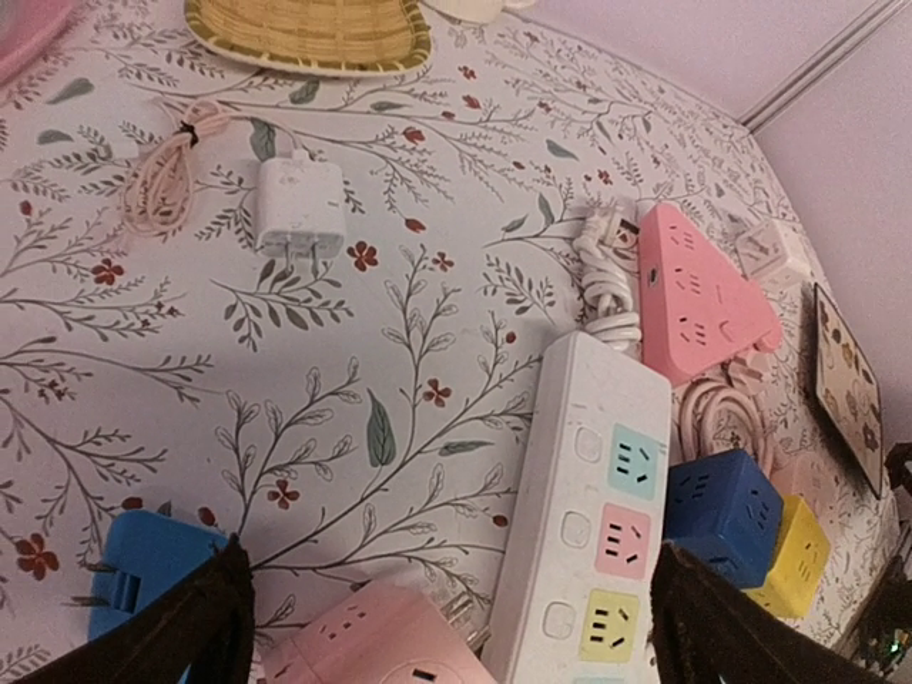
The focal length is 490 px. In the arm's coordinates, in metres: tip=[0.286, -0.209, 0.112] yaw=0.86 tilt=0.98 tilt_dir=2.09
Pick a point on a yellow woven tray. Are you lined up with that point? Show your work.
Yellow woven tray: pixel (311, 36)
Spot straight below the gripper: (338, 566)
Offset right in the picture ≈ -0.063 m
Offset up in the picture ≈ 0.318 m
Picture right, in the arm's axes = (cos(yaw), sin(yaw)) = (cos(0.86), sin(0.86)) = (0.652, 0.758)
Picture up, in the arm's axes = (-sin(yaw), cos(yaw)) = (-0.758, 0.652)
Move = offset right × picture right + offset up × picture up = -0.063 × (0.652, 0.758) + 0.318 × (-0.758, 0.652) = (-0.282, 0.160) m
Target = tip + move = (0.286, -0.209) + (-0.282, 0.160) = (0.004, -0.049) m
Distance to move = √((-0.282)² + 0.160²) = 0.324 m
Lined up (within 0.02 m)? 0.324 ≥ 0.02, so no
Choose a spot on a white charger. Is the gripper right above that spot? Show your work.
White charger: pixel (299, 191)
Spot straight below the gripper: (338, 566)
Offset right in the picture ≈ -0.040 m
Offset up in the picture ≈ 0.157 m
Picture right, in the arm's axes = (cos(yaw), sin(yaw)) = (cos(0.86), sin(0.86)) = (0.652, 0.758)
Picture up, in the arm's axes = (-sin(yaw), cos(yaw)) = (-0.758, 0.652)
Move = offset right × picture right + offset up × picture up = -0.040 × (0.652, 0.758) + 0.157 × (-0.758, 0.652) = (-0.145, 0.072) m
Target = tip + move = (0.286, -0.209) + (-0.145, 0.072) = (0.141, -0.137) m
Distance to move = √((-0.145)² + 0.072²) = 0.162 m
Lined up (within 0.02 m)? 0.162 ≥ 0.02, so no
